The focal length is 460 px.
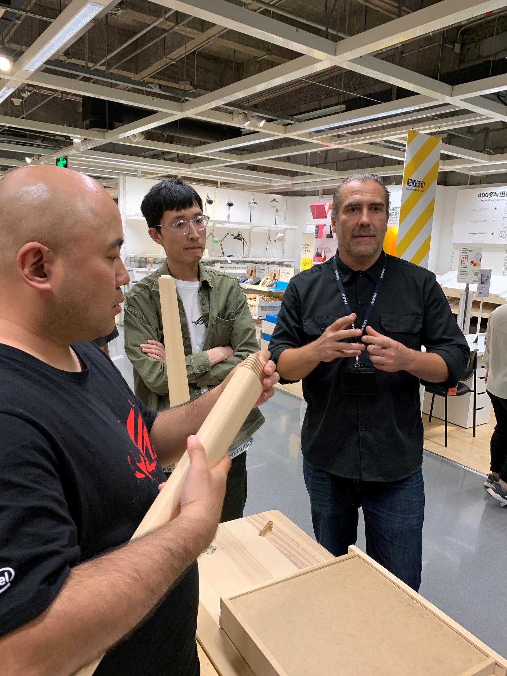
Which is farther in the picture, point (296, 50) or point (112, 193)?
point (112, 193)

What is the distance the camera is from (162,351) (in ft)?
5.83

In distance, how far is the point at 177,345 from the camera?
1.33 meters

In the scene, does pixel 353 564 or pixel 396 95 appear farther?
pixel 396 95

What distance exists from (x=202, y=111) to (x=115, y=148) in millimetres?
5329

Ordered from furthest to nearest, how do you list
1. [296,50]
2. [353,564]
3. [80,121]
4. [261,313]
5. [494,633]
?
[80,121] → [261,313] → [296,50] → [494,633] → [353,564]

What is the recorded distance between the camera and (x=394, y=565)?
162 cm

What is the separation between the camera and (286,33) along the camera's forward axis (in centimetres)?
287

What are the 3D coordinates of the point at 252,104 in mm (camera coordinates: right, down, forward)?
(-16, -4049, 7973)

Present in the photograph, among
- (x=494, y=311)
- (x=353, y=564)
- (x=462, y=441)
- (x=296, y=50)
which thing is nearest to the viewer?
(x=353, y=564)

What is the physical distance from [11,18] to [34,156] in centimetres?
641

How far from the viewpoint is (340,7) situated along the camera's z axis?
5.18m

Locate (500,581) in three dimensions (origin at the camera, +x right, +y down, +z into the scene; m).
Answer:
(1.42, 1.40, 2.64)

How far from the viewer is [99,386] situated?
864 millimetres

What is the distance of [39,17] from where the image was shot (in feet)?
14.2

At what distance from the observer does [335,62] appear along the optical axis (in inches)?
129

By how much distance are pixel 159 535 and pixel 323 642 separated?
447 mm

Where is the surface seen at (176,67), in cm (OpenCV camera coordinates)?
(-116, -409, 696)

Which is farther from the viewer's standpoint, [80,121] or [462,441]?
[80,121]

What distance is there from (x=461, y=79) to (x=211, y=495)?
486 centimetres

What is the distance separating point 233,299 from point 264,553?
100 cm

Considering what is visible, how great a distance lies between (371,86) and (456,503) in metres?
5.96

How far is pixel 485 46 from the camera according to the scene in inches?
215
